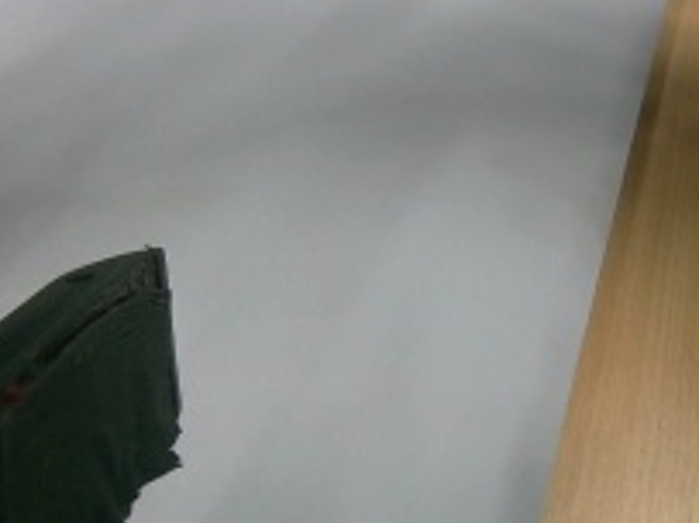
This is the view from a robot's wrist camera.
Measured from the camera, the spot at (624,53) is 32.8cm away.
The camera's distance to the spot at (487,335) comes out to 20.6cm.
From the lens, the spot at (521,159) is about 26.5cm away.
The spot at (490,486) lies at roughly 17.3cm from the camera.
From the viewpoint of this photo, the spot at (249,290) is 21.3cm away.
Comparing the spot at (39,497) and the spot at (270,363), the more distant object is the spot at (270,363).
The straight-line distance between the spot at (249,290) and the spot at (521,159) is 11.3cm.
